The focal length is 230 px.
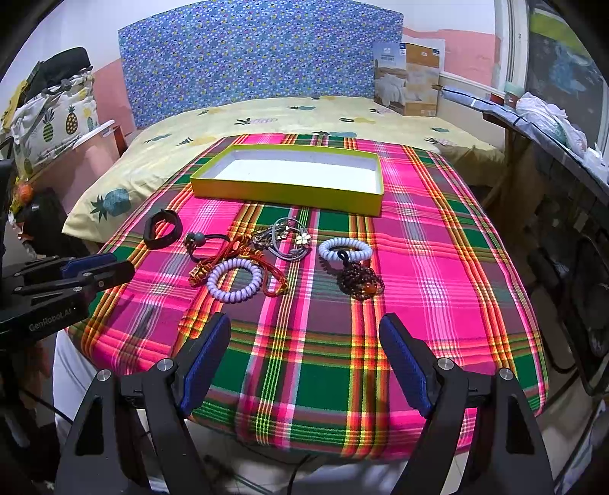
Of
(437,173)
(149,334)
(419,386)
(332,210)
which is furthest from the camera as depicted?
(437,173)

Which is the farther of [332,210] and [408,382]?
[332,210]

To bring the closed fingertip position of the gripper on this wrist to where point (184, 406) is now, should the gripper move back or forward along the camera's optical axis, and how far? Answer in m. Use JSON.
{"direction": "back", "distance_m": 0.072}

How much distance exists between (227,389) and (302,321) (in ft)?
0.270

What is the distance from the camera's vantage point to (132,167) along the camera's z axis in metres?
0.631

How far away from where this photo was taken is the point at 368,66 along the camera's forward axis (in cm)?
123.6

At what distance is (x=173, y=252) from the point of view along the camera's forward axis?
249 millimetres

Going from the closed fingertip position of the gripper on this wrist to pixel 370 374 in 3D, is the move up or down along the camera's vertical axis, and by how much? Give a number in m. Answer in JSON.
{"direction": "down", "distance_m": 0.053}

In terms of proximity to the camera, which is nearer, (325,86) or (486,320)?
(486,320)

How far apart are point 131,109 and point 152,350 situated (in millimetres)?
1697

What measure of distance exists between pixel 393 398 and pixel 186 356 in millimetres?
144

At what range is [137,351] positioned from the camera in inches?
6.22

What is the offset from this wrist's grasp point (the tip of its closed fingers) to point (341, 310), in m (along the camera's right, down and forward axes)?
(0.032, 0.011, 0.067)

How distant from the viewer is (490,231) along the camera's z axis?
27.8 cm

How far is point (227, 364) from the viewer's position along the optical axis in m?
0.160

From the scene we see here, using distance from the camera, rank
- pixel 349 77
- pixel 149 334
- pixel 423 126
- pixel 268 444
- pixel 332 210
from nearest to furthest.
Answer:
pixel 268 444
pixel 149 334
pixel 332 210
pixel 423 126
pixel 349 77

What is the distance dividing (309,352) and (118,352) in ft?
0.584

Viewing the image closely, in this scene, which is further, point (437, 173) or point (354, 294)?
point (437, 173)

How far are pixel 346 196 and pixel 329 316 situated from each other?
0.506 ft

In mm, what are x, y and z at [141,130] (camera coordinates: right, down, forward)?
(-1098, -853, 1145)

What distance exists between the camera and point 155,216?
0.281m

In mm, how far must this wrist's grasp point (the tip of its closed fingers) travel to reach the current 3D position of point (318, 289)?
87

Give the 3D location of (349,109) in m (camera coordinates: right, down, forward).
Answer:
(0.270, -0.853, 1.160)

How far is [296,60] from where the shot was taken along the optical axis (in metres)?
1.139

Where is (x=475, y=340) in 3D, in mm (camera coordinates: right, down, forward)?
(164, 80, 167)

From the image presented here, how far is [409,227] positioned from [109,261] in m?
0.342

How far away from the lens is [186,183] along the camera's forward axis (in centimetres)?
36.7
